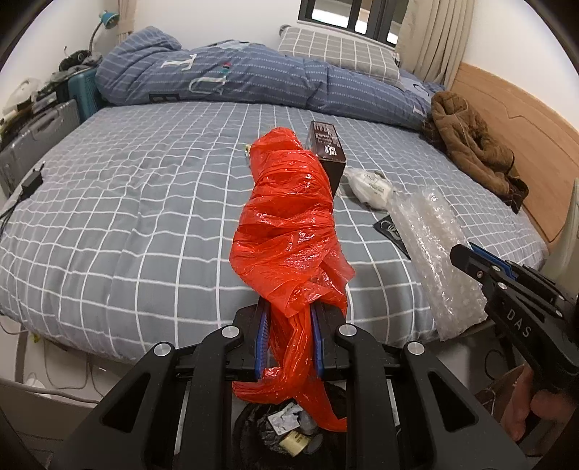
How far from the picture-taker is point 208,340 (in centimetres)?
6.9

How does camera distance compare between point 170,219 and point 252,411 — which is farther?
point 252,411

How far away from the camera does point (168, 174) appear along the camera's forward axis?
0.349m

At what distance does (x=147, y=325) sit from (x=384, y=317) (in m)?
0.270

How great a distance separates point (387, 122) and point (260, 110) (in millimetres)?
589

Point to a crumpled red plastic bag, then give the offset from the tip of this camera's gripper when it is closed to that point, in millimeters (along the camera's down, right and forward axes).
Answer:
(289, 224), offset (-41, 1, -21)

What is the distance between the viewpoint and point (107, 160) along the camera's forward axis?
1.187 feet

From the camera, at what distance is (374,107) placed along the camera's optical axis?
786 millimetres

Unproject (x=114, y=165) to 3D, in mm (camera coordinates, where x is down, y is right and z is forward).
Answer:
(-153, -367, 350)

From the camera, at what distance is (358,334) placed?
72mm

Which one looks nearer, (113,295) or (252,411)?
(113,295)

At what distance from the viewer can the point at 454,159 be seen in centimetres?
71.9

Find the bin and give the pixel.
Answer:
(285, 430)

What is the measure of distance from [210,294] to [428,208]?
23.5 centimetres

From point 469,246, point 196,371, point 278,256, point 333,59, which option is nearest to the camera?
point 196,371

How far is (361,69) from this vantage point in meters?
0.769

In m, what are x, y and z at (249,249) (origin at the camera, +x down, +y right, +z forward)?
(0.006, -0.019, 0.111)

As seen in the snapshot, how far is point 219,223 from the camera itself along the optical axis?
0.292 meters

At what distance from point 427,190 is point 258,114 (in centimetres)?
64.8
